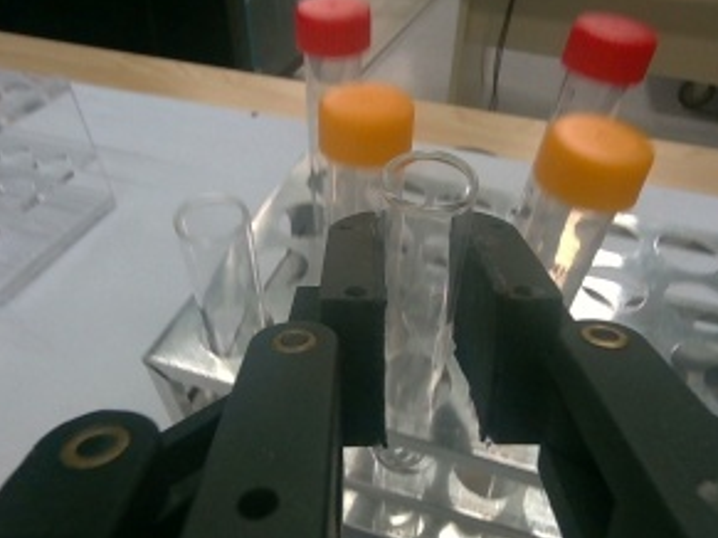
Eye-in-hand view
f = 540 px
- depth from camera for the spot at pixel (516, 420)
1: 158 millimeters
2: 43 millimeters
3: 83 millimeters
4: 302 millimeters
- 3: 83 millimeters
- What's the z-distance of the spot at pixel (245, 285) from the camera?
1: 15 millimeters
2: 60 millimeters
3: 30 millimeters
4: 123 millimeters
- 4: 123 millimeters
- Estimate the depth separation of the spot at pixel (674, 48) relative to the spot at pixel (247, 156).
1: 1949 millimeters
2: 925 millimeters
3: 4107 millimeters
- 2: 925 millimeters
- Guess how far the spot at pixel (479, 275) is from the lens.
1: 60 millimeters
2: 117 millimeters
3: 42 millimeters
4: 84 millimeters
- 4: 84 millimeters
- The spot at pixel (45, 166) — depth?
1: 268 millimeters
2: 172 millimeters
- 1: 268 millimeters
